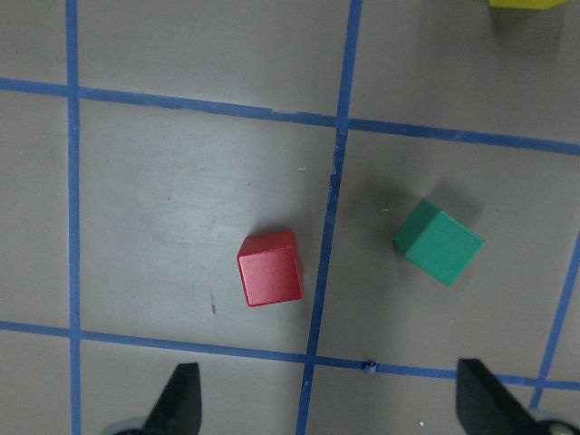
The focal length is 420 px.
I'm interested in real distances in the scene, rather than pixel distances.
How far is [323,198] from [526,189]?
187 mm

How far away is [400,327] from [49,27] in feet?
1.378

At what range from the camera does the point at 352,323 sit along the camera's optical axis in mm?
421

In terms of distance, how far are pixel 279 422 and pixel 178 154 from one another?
301mm

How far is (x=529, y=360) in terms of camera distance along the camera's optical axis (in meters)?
0.429

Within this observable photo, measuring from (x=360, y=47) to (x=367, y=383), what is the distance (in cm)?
32.8

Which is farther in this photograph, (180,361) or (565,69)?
(180,361)

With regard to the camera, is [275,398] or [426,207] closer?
[426,207]

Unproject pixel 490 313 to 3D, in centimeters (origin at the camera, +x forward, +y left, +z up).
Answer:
(41.6, -19.6, -9.3)

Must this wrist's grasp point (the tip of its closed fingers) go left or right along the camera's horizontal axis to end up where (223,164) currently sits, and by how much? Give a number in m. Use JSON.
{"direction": "left", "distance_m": 0.075}

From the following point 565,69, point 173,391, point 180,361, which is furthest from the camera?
point 180,361

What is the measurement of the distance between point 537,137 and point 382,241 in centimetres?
16.4

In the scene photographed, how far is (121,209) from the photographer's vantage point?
39.4 centimetres

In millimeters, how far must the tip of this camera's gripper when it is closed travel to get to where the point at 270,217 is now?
244

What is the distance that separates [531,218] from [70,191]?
1.410 ft

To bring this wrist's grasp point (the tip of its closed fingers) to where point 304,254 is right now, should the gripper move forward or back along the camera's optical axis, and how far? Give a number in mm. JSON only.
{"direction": "forward", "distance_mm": 244}

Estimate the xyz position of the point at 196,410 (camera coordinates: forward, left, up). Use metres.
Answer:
(0.139, 0.032, -0.063)

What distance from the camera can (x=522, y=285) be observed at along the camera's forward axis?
1.340 ft

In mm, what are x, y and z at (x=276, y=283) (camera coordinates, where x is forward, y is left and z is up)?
(356, 13, -54)

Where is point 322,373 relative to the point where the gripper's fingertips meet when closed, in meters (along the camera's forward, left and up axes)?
(0.275, -0.018, -0.103)

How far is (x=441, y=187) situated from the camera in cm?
38.5

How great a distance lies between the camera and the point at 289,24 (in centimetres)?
35.3

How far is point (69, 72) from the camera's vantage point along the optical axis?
0.363 meters

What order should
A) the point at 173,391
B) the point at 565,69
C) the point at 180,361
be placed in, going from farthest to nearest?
the point at 180,361 > the point at 565,69 > the point at 173,391

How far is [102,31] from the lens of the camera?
35.5cm

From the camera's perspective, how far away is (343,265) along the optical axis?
406 mm
